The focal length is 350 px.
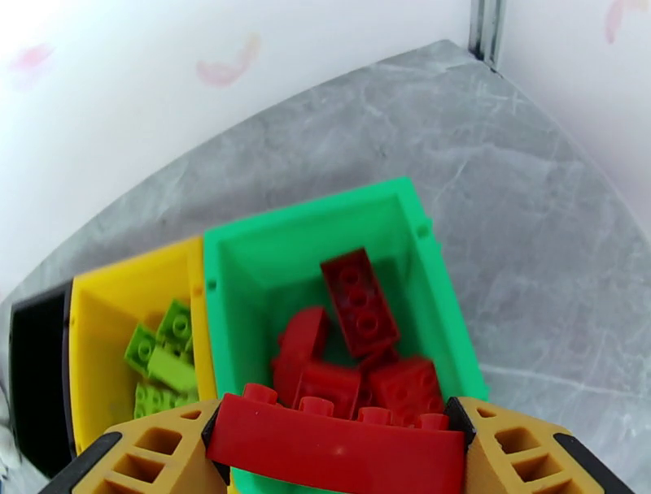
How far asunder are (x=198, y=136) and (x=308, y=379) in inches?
10.71

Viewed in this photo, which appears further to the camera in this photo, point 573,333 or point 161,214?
point 161,214

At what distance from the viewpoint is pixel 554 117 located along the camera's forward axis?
32.1 cm

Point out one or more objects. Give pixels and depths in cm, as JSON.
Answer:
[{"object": "green container", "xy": [309, 215], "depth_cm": 18.0}, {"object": "long red lego", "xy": [325, 457], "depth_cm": 6.4}]

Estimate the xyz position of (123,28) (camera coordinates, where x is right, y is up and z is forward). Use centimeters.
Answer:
(-17.4, 18.3, 19.1)

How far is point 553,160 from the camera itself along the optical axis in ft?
0.842

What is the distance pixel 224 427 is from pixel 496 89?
1.219 feet

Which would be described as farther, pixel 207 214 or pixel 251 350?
pixel 207 214

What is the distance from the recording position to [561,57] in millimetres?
257

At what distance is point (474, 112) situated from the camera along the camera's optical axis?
0.960ft

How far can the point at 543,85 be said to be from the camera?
1.018 feet

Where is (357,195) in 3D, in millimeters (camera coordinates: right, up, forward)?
(12, 28, 180)

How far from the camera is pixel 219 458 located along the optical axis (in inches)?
2.44

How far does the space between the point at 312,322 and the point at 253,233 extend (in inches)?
2.44

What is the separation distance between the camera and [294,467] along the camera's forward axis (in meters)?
0.062

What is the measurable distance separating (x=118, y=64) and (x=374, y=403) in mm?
328

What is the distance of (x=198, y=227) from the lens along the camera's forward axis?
0.288 metres

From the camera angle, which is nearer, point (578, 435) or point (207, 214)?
point (578, 435)
